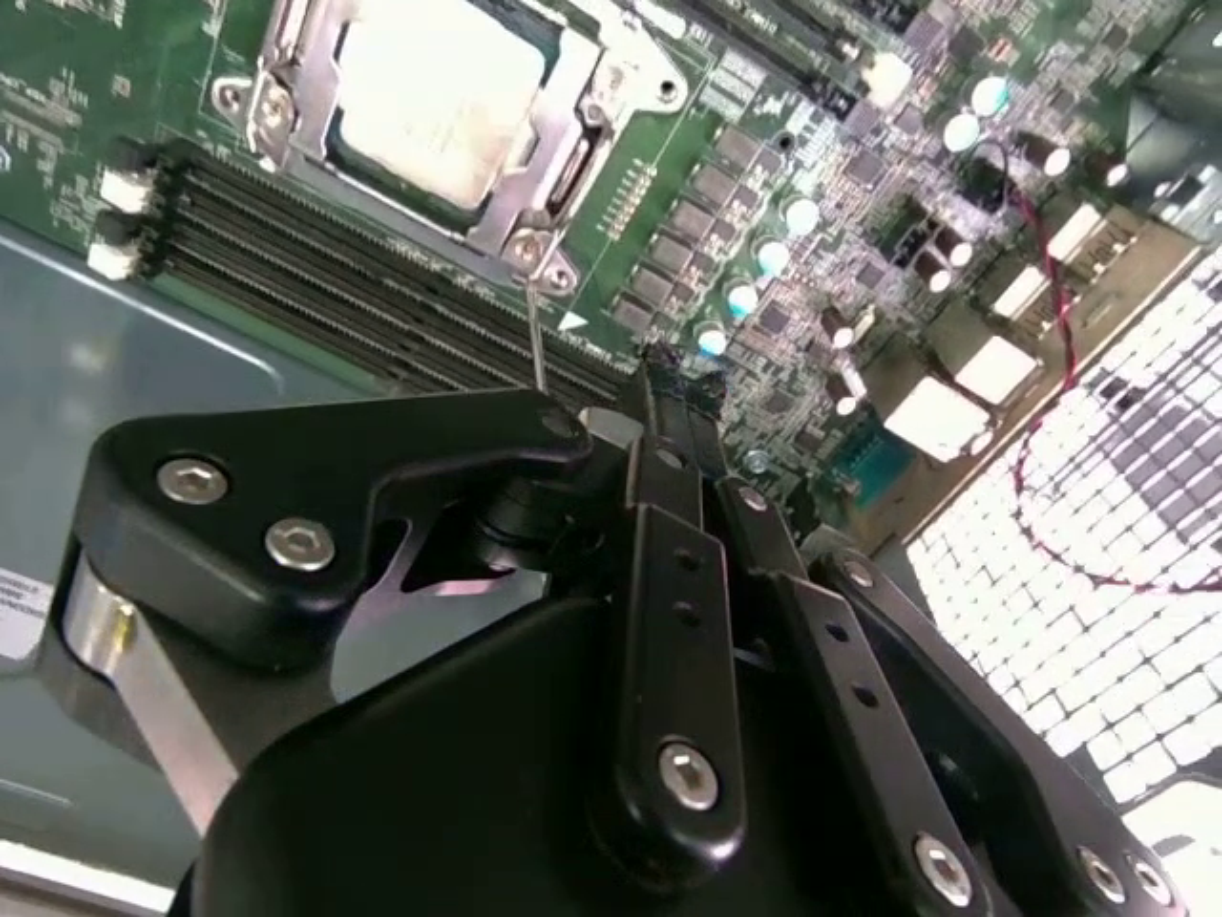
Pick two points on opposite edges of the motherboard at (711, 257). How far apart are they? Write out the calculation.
True size ≈ 26.3 cm
Opposite edges: (84, 257), (1119, 257)
Size in pixels = 1119 - 84 = 1035 px
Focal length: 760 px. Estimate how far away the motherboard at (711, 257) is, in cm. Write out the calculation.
Depth = focal length * true size / size in pixels = 760 * 26.3 / 1035 = 19.3 cm
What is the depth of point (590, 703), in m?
0.07
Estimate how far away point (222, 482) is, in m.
0.07
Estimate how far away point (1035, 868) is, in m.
0.08
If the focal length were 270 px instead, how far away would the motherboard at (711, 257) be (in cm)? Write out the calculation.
Depth = focal length * true size / size in pixels = 270 * 26.3 / 1035 = 6.9 cm
